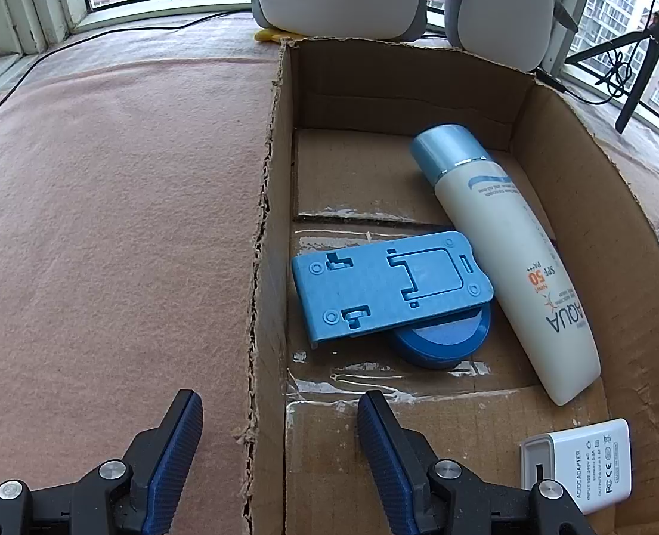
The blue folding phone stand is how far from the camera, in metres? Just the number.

0.137

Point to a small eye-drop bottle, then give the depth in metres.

not in frame

